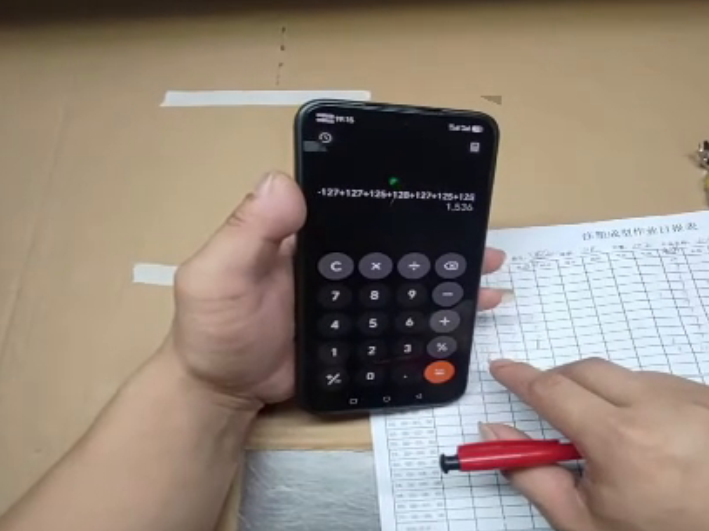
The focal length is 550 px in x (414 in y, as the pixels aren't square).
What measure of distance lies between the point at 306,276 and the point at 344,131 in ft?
0.234

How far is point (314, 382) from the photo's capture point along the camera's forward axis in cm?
23.0

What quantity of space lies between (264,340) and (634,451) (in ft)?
0.437

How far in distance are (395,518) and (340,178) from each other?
0.644 ft

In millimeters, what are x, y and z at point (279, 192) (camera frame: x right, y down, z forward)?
(-22, -29, 179)

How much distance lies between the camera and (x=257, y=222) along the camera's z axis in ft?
0.590

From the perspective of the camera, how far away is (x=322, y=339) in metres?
0.227

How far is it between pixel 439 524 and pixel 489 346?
0.369 ft

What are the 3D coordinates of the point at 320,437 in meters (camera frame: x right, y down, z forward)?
(-0.017, 0.112, 0.257)

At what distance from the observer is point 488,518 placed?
22.5 cm

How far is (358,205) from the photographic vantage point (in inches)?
8.54

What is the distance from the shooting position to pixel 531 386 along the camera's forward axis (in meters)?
0.201

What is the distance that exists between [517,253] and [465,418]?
116mm

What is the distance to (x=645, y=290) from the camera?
262mm

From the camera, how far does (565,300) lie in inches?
10.72

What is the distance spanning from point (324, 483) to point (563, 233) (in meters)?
0.206

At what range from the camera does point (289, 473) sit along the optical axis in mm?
249

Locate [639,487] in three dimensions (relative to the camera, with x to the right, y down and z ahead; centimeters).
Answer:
(9.0, 9.2, 15.5)

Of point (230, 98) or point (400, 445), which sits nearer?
point (400, 445)
